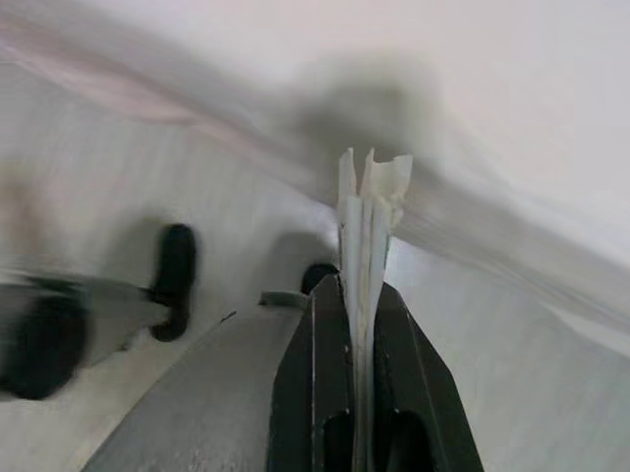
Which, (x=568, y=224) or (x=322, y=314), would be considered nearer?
(x=322, y=314)

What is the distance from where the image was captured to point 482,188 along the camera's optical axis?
0.171m

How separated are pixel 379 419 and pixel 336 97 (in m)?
0.128

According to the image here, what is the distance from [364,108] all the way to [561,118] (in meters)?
0.072

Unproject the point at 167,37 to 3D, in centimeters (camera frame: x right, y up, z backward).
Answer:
(-6.3, 8.5, -17.4)

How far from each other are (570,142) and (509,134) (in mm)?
22

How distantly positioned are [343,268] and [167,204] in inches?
22.37

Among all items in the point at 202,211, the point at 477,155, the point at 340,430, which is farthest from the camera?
the point at 202,211

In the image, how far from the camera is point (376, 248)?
79 millimetres

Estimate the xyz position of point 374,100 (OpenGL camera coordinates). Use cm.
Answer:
(2.3, 5.3, -15.8)

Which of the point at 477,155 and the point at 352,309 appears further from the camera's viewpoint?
the point at 477,155

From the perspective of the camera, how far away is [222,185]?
64.0 centimetres

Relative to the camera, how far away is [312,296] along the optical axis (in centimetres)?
8.7

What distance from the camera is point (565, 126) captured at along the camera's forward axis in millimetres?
148

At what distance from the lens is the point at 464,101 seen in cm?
15.1

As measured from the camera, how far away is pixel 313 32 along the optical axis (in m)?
0.152

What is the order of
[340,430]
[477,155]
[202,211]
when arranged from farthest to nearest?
1. [202,211]
2. [477,155]
3. [340,430]

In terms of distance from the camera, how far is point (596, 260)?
177 millimetres

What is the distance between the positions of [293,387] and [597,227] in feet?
0.498

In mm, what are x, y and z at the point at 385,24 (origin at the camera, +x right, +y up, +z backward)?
(26, 78, -149)

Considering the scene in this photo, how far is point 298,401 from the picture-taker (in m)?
0.065

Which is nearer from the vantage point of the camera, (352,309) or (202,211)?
(352,309)

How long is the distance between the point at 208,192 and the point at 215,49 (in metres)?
0.491
